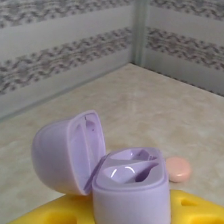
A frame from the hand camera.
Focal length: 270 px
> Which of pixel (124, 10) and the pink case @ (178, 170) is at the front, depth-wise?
the pink case @ (178, 170)
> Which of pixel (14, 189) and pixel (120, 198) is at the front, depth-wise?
pixel (120, 198)
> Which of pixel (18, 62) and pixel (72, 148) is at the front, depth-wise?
pixel (72, 148)
